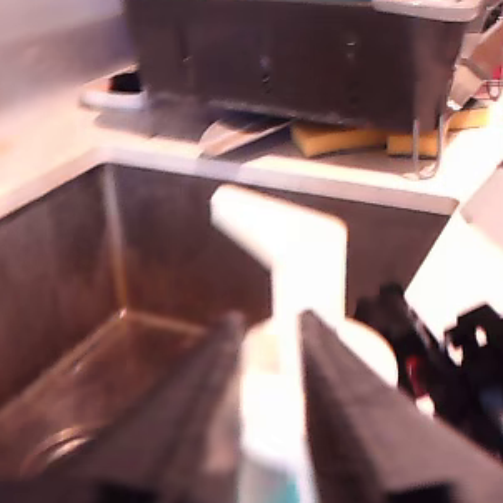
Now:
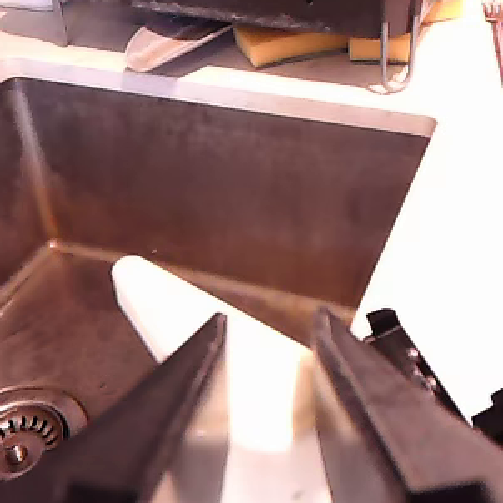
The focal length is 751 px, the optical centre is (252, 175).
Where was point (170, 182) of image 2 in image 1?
[231, 255]
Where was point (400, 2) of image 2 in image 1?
[427, 103]
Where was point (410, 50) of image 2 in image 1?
[438, 147]
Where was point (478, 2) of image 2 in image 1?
[502, 114]
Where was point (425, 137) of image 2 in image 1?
[448, 215]
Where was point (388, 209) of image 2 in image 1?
hidden
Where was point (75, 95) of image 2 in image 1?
[155, 179]
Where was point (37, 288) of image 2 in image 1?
[108, 348]
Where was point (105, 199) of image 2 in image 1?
[173, 271]
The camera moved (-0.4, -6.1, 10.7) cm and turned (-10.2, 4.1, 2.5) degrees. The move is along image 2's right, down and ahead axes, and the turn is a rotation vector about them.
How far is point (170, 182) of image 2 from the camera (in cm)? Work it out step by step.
Match in image 1: (231, 255)
Lens distortion: small
Corrected for the turn = (231, 255) rotated by (10.2, -4.1, -2.5) degrees = (178, 123)
Parallax in y = 123 - 182 = -59 px
Pixels from centre = 123 - 175 = -52 px
Depth = (focal length * move down - pixels from centre * move ahead) / parallax = (751 * (-6.1) - (-52) * 10.7) / (-59) = (-4581.1 - (-556.4)) / (-59) = -4024.7 / (-59) = 68.2 cm
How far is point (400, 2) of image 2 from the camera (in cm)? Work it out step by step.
Match in image 1: (427, 103)
Lens distortion: small
Corrected for the turn = (427, 103) rotated by (10.2, -4.1, -2.5) degrees = (370, -40)
Parallax in y = -40 - 2 = -42 px
Pixels from centre = -40 - 175 = -215 px
Depth = (focal length * move down - pixels from centre * move ahead) / parallax = (751 * (-6.1) - (-215) * 10.7) / (-42) = (-4581.1 - (-2300.5)) / (-42) = -2280.6 / (-42) = 54.3 cm
